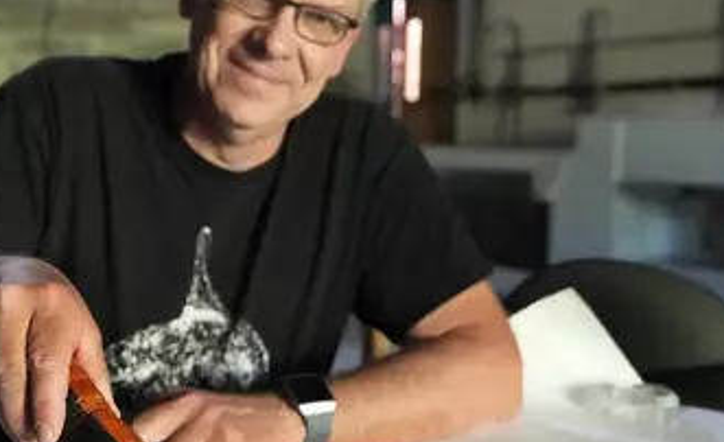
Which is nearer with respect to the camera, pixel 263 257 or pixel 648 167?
pixel 263 257

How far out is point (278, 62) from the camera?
116 cm

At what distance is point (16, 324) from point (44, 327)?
0.07ft

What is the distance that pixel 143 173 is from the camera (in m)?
1.26

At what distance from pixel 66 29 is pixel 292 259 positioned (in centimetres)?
488

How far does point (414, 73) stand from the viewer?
5.85 m

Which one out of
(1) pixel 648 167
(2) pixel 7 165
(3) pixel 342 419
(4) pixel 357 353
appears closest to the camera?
(3) pixel 342 419

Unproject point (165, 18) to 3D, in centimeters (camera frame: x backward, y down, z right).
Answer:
(-604, -107, -105)

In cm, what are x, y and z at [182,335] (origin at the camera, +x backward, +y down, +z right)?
(-124, 13, -20)

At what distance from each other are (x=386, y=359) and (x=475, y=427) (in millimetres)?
118

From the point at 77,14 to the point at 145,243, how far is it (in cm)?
491

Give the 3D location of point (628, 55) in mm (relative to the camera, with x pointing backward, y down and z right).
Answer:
(-4658, -646, 1043)

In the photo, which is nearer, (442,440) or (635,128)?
(442,440)

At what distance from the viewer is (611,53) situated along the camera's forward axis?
4737 mm

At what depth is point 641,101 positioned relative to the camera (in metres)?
4.57

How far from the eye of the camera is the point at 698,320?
1701 mm

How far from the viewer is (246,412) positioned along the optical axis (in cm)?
96

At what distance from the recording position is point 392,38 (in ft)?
19.6

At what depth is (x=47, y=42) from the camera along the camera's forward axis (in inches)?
227

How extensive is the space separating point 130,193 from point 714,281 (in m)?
2.69

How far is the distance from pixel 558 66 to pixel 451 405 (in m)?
4.06

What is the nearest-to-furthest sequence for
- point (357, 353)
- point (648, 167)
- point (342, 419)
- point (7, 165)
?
point (342, 419) < point (7, 165) < point (357, 353) < point (648, 167)

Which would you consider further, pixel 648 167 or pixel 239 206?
pixel 648 167
